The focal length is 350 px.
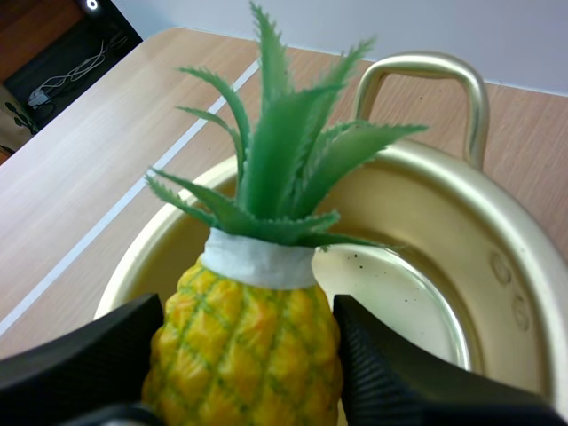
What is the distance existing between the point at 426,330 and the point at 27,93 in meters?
2.535

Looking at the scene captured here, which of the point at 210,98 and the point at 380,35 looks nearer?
the point at 380,35

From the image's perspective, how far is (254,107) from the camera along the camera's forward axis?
0.297 meters

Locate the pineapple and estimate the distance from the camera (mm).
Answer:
(240,356), 82 mm

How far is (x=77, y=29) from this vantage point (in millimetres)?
2039

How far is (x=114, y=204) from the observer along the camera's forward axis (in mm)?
287

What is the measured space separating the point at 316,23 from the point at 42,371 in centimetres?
30.3

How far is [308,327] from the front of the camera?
0.300 feet

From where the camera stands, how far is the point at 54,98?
208.7 centimetres

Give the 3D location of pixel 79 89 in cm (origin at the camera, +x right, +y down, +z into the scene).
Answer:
(-131.7, -81.2, 216.9)

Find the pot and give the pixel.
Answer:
(497, 267)

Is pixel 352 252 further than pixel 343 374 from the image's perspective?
Yes

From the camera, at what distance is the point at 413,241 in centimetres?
16.6

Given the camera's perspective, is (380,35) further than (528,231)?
Yes

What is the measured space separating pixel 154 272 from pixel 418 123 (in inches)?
7.49

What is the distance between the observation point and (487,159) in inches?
7.99

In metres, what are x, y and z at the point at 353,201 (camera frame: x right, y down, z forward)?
(0.033, -0.008, 0.167)

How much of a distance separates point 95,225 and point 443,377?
0.286m

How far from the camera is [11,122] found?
1.852 meters
